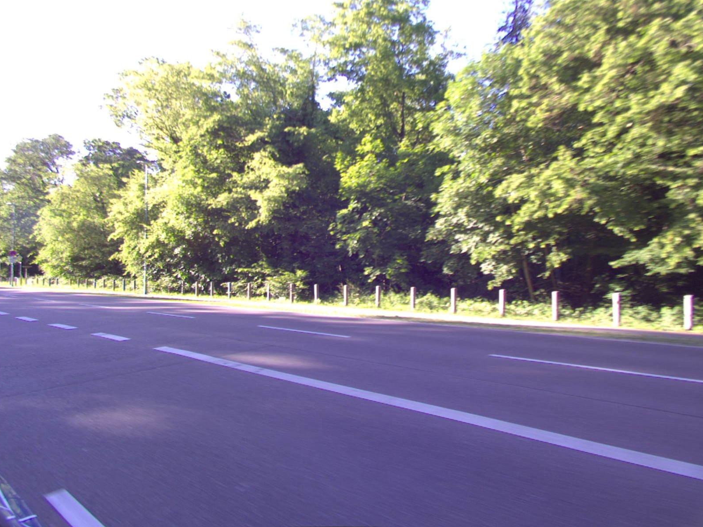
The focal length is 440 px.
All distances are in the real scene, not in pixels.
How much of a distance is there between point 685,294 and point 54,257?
45.0m

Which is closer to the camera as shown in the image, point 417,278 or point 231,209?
point 417,278

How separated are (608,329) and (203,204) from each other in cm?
1870

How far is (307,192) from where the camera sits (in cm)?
2835

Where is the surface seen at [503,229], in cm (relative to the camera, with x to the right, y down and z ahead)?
(489, -106, 1427)

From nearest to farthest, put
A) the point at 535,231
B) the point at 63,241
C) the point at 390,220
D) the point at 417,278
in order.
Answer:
1. the point at 535,231
2. the point at 417,278
3. the point at 390,220
4. the point at 63,241

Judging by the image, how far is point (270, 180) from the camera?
23319 mm

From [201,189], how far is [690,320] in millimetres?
21086

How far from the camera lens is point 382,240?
19468mm

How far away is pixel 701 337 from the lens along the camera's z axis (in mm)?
9070

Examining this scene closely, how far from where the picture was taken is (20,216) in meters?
47.2

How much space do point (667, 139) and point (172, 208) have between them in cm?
2478

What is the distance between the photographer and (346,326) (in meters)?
10.3

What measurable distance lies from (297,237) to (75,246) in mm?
22155

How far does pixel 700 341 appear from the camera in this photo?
8.36 meters

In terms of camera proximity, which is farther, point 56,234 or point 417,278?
point 56,234

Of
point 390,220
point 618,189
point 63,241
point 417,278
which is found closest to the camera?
point 618,189

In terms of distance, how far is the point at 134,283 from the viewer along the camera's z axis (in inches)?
1225

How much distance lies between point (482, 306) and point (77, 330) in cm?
1252

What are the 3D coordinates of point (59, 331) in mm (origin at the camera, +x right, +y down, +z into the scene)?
(-6650, 1498, 9827)

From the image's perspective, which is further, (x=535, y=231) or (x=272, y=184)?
(x=272, y=184)

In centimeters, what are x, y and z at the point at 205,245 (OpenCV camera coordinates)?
(-889, -104, 2640)

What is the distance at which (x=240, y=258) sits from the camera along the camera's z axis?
24016 millimetres
